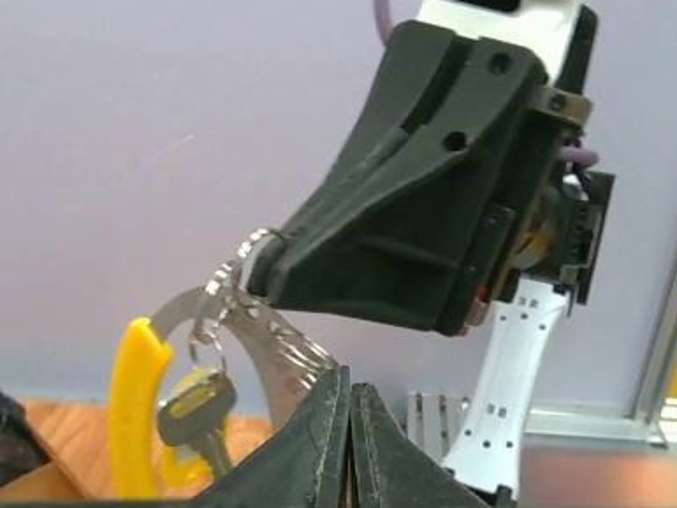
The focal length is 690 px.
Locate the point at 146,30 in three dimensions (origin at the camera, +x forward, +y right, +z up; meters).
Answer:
(0.714, -0.194, 0.225)

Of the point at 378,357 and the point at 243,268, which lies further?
the point at 378,357

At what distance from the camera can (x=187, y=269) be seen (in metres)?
0.826

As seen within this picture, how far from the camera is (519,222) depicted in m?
0.246

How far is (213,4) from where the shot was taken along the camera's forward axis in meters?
0.699

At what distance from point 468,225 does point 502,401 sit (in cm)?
35.6

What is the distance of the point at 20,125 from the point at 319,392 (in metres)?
0.746

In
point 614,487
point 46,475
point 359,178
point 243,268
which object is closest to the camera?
point 243,268

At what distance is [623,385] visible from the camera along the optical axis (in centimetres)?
84.7

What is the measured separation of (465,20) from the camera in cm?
26.2

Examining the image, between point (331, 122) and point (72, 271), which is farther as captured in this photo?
point (72, 271)

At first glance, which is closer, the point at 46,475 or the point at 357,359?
the point at 46,475

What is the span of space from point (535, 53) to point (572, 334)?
653 mm

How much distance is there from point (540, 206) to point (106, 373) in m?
0.741

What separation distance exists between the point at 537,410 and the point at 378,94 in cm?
71.1

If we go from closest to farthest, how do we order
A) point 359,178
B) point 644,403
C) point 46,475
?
point 359,178, point 46,475, point 644,403

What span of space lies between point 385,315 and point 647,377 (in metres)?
0.704

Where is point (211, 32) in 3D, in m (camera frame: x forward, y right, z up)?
(0.710, -0.127, 0.222)

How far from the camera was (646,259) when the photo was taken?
2.538 ft

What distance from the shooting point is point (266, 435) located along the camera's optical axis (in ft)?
2.659

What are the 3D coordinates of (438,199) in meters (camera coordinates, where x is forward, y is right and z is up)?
(0.236, 0.034, 0.018)

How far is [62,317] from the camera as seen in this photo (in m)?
0.868

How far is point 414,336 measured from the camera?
0.846 meters
